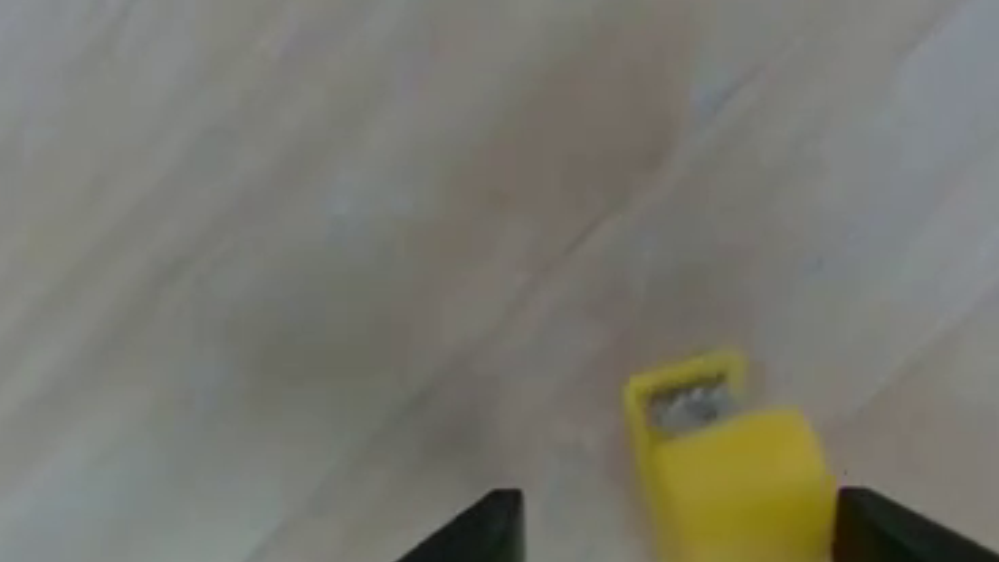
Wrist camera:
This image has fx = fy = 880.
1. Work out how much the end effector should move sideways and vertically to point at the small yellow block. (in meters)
right: 0.006, up: 0.011
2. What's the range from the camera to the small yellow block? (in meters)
0.098
